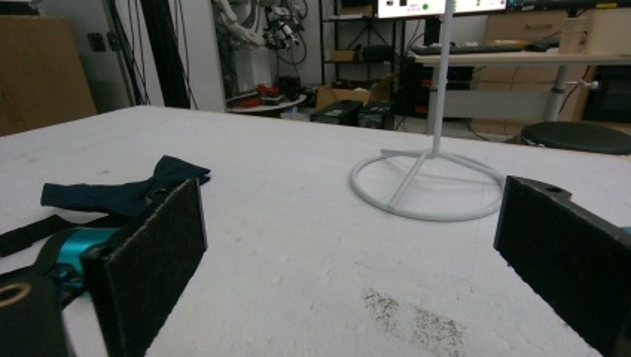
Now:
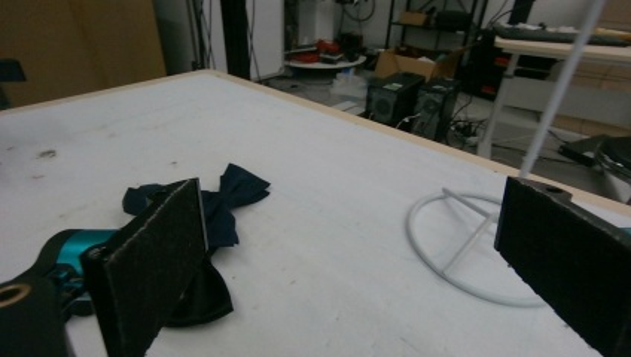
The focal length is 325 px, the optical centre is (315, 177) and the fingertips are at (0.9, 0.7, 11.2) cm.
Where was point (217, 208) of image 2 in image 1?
[151, 186]
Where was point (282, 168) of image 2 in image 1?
[221, 160]
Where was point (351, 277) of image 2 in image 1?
[300, 226]
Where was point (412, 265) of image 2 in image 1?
[360, 208]
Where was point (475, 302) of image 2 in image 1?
[422, 224]
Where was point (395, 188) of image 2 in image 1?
[336, 158]
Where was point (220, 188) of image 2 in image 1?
[154, 173]
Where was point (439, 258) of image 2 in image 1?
[385, 199]
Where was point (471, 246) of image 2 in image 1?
[412, 186]
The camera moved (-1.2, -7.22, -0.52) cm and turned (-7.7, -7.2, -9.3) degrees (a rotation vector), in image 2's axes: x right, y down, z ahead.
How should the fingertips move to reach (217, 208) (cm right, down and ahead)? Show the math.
In image 1: (151, 186)
Lens distortion: small
With the camera's turn undone = (151, 186) rotated by (7.7, 7.2, 9.3) degrees = (202, 121)
Parallax in y = 121 - 208 = -87 px
Pixels from centre = 121 - 177 = -56 px
Depth = (focal length * move down - pixels from centre * move ahead) / parallax = (325 * (-7.22) - (-56) * (-0.52)) / (-87) = (-2346.5 - 29.12) / (-87) = -2375.62 / (-87) = 27.3 cm
Right of the camera = (x - centre x) * depth / focal length = (217 - 315) * 27.3 / 325 = -8.2 cm
Down from the camera = (y - centre y) * depth / focal length = (208 - 177) * 27.3 / 325 = 2.6 cm
From the fingertips = (right, down, depth) - fingertips = (-8.2, 2.6, 27.3) - (0.9, 0.7, 11.2) = (-9.1, 1.9, 16.1) cm
Would the fingertips close on that exact spot? no
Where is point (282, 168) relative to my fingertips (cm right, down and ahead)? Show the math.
In image 1: (221, 160)
Lens distortion: small
With the camera's turn undone = (221, 160) rotated by (7.7, 7.2, 9.3) degrees = (270, 105)
Parallax in y = 105 - 168 = -63 px
Pixels from centre = 105 - 177 = -72 px
Depth = (focal length * move down - pixels from centre * move ahead) / parallax = (325 * (-7.22) - (-72) * (-0.52)) / (-63) = (-2346.5 - 37.44) / (-63) = -2383.94 / (-63) = 37.8 cm
Right of the camera = (x - centre x) * depth / focal length = (282 - 315) * 37.8 / 325 = -3.8 cm
Down from the camera = (y - centre y) * depth / focal length = (168 - 177) * 37.8 / 325 = -1.0 cm
From the fingertips = (right, down, depth) - fingertips = (-3.8, -1.0, 37.8) - (0.9, 0.7, 11.2) = (-4.7, -1.7, 26.6) cm
Would the fingertips close on that exact spot? no
